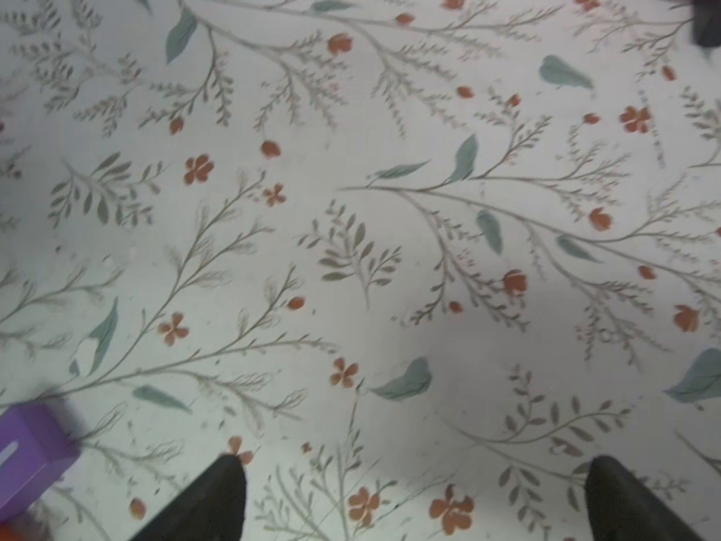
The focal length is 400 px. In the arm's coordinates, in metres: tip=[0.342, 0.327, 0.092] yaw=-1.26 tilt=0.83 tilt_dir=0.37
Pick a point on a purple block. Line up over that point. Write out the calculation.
Purple block: pixel (7, 466)
Going straight down, the gripper lands at: (430, 457)
Offset right in the image ≈ -0.166 m
Offset up in the image ≈ -0.003 m
Image right, in the arm's axes = (cos(yaw), sin(yaw)) = (cos(-1.26), sin(-1.26)) = (0.306, -0.952)
Image up, in the arm's axes = (-sin(yaw), cos(yaw)) = (0.952, 0.306)
Move = offset right × image right + offset up × image up = -0.166 × (0.306, -0.952) + (-0.003) × (0.952, 0.306) = (-0.054, 0.157) m
New position = tip + move = (0.342, 0.327) + (-0.054, 0.157) = (0.288, 0.484) m
Length of the move = √((-0.054)² + 0.157²) = 0.166 m
Already lined up (within 0.02 m)? 0.166 ≥ 0.02, so no
